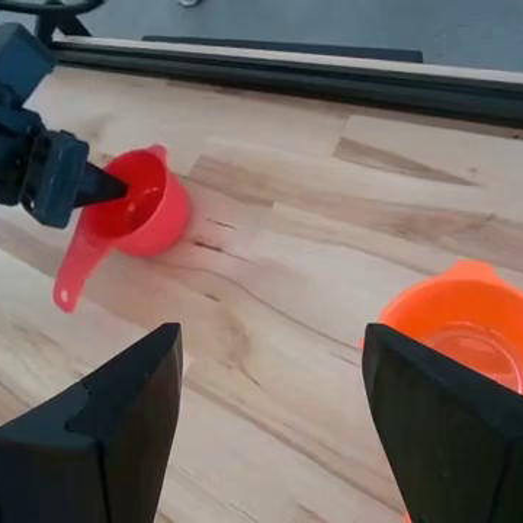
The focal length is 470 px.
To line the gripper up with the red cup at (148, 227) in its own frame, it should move 7.2 cm to the left and 4.0 cm down.
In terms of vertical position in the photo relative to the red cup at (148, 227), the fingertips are further down.
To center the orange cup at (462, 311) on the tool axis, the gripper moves 10.4 cm to the right and 4.8 cm down.
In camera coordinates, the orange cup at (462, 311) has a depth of 23.3 cm.
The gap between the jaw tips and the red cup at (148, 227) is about 25.2 cm.
